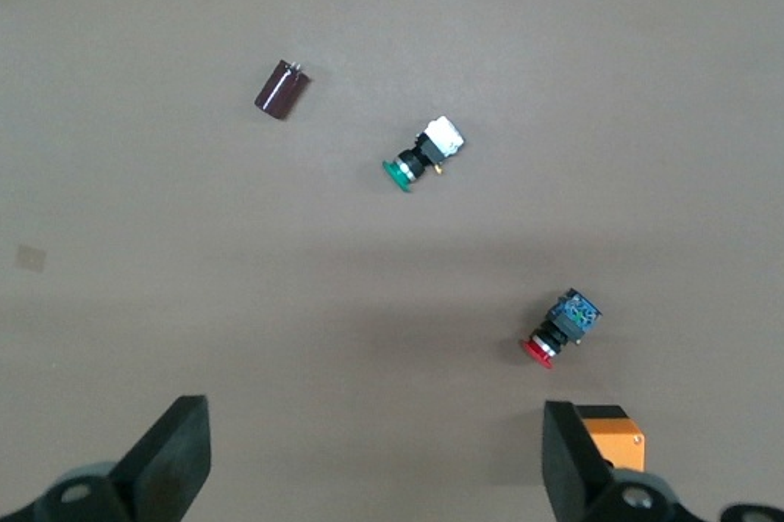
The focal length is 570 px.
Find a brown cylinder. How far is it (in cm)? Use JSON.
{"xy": [289, 81], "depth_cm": 54.2}
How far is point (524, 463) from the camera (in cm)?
60.0
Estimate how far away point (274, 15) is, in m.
0.559
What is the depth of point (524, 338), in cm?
58.7
